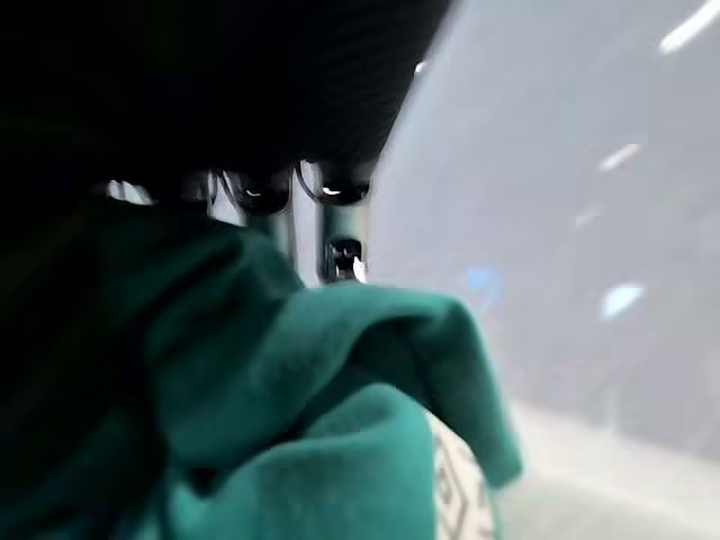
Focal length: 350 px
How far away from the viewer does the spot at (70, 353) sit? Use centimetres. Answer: Approx. 8.4cm
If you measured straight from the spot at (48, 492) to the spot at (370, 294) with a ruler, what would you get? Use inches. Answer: Approx. 3.0in
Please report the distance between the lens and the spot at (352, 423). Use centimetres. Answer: Approx. 6.4cm
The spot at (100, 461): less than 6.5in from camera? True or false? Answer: True
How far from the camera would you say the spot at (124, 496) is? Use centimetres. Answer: Approx. 6.7cm
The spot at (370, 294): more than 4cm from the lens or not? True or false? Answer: True
